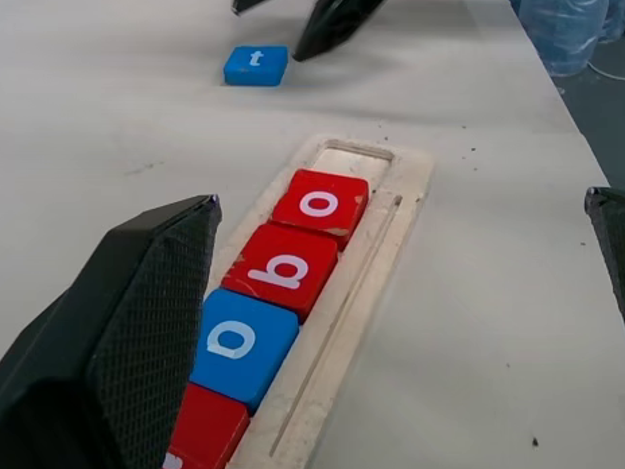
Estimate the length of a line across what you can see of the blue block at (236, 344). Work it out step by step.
Real size ~ 2.8 cm
Edges: (213, 389), (259, 301)
Size in pixels = sqrt((259 - 213)**2 + (389 - 301)**2) = 99 px
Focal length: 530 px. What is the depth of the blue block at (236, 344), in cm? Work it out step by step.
Depth = focal length * real size / size in pixels = 530 * 2.8 / 99 = 15.0 cm
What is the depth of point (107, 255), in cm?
6.9
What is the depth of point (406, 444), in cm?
13.1
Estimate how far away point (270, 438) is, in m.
0.127
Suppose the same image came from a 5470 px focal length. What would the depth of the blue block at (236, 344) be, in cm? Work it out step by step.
Depth = focal length * real size / size in pixels = 5470 * 2.8 / 99 = 154.7 cm
